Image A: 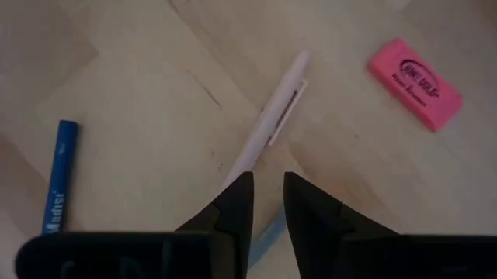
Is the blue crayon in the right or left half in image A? Left
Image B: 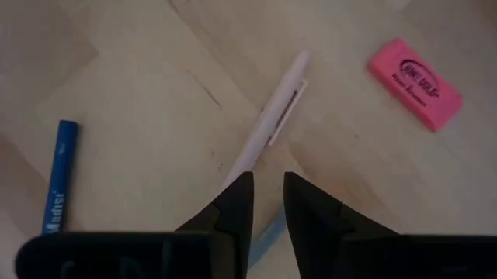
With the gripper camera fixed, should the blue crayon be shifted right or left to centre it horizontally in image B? Right
